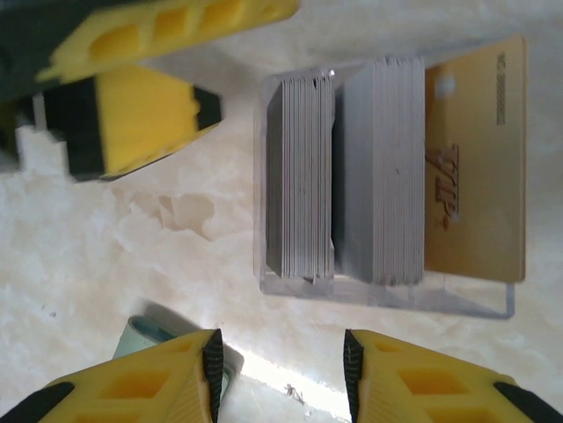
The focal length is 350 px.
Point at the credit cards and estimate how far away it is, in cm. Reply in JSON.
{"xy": [352, 176], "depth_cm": 14.1}
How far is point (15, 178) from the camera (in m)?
0.25
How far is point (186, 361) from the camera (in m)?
0.07
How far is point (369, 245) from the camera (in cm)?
14.0
